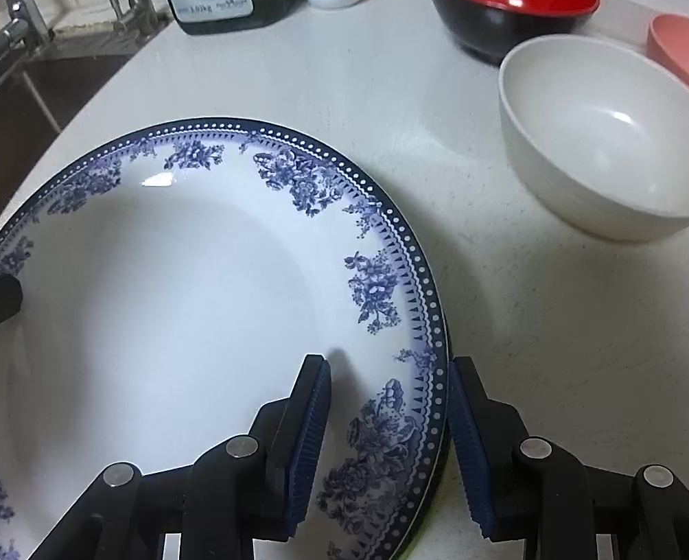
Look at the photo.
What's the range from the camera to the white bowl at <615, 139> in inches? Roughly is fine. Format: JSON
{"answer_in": 8}

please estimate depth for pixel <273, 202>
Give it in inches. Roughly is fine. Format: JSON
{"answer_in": 6}

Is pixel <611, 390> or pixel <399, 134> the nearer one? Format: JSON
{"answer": "pixel <611, 390>"}

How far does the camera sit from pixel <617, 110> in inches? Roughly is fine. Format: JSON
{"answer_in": 7}

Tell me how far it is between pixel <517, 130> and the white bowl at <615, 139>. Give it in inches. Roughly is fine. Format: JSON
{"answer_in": 4}

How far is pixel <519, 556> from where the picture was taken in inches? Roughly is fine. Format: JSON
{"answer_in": 5}

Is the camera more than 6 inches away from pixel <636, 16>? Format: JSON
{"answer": true}

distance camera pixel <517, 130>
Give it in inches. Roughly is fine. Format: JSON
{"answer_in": 6}

